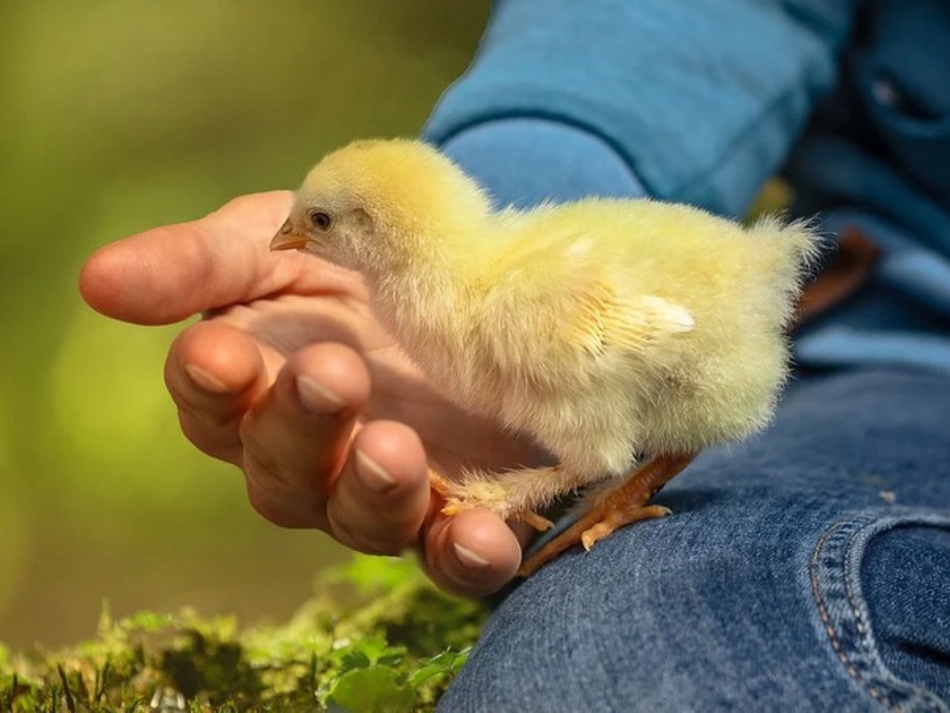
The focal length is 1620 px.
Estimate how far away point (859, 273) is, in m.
0.54
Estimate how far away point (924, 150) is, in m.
0.53
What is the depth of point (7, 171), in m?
0.54
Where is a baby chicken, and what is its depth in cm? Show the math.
Pixel: (564, 318)
Edge pixels: (291, 211), (774, 405)
Size in the image = √((774 − 291)² + (405 − 211)²) = 521 px
Physical size ≈ 12.0 cm
Distance from the camera = focal length × physical size / size in the image = 1620 × 12.0 / 521 = 37.3 cm
